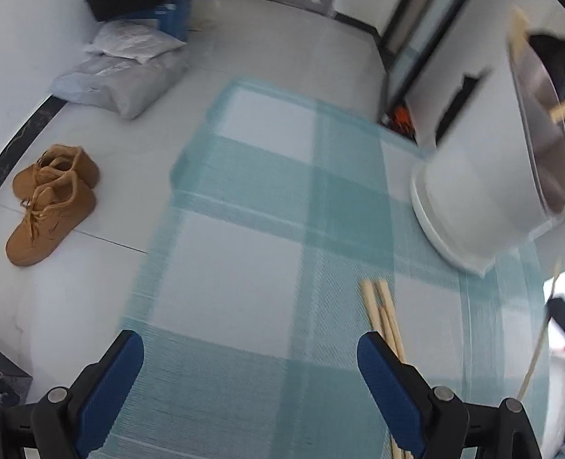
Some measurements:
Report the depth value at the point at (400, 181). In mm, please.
Depth: 241 mm.
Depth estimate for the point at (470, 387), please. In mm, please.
About 162 mm from the camera.
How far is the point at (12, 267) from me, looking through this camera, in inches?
About 17.1 in from the camera.
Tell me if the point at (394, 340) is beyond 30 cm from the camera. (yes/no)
No
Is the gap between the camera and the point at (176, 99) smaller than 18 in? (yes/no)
No
